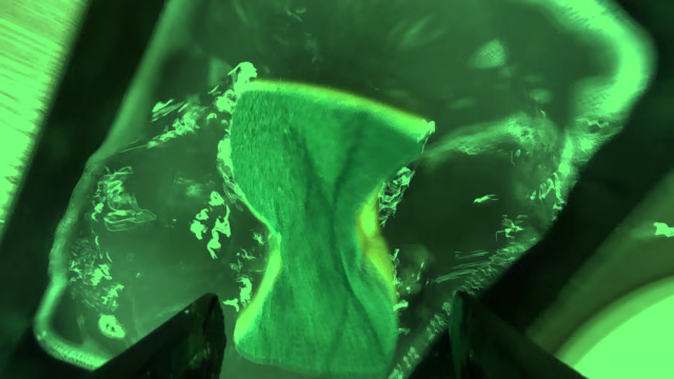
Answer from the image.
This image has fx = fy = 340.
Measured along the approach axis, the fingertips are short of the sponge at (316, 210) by 0.033 m.
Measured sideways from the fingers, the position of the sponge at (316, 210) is 0.007 m to the left.
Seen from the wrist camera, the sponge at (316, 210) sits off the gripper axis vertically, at 0.013 m up.
